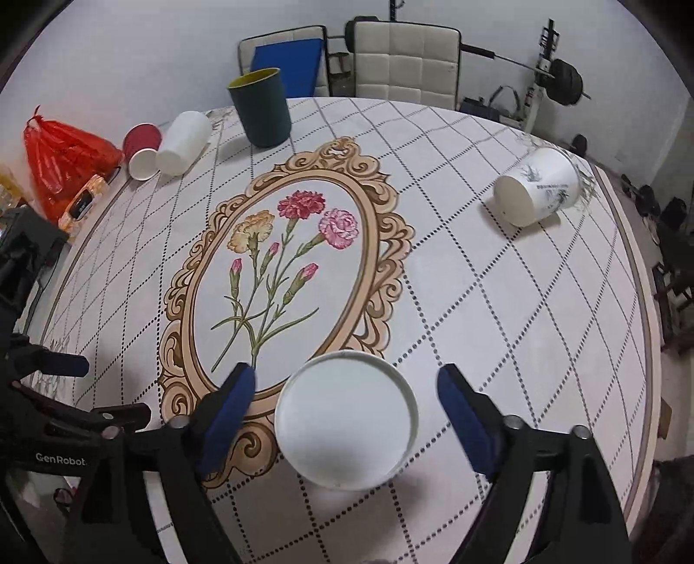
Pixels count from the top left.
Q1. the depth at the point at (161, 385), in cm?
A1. About 20.8 cm.

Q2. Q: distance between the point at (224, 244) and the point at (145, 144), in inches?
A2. I'd say 14.9 in.

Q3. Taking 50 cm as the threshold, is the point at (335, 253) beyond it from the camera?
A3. No.

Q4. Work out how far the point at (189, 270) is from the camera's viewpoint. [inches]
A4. The point at (189, 270) sits about 10.5 in away.

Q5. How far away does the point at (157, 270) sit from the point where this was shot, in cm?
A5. That's 27.3 cm.

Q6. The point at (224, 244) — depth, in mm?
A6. It's about 277 mm away.

